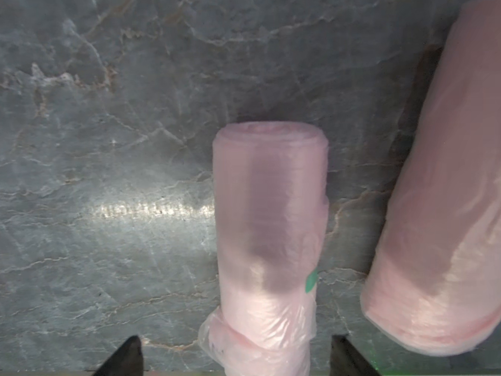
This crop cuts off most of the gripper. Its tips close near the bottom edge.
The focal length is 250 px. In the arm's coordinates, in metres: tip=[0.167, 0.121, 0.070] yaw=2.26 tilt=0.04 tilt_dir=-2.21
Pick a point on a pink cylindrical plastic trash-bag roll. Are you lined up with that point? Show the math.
Pink cylindrical plastic trash-bag roll: pixel (258, 333)
Going straight down, the gripper lands at: (235, 306)
Error right in the image ≈ 0.011 m
Error up in the image ≈ -0.012 m
Image right, in the arm's axes = (cos(yaw), sin(yaw)) = (cos(2.26), sin(2.26)) = (-0.636, 0.772)
Image up, in the arm's axes = (-sin(yaw), cos(yaw)) = (-0.772, -0.636)
Move = error right × image right + error up × image up = 0.011 × (-0.636, 0.772) + (-0.012) × (-0.772, -0.636) = (0.002, 0.016) m
Goal = tip + move = (0.167, 0.121) + (0.002, 0.016) = (0.169, 0.137) m
Distance to move = √(0.002² + 0.016²) = 0.016 m
Lined up (within 0.02 m)? 0.016 < 0.02, so yes
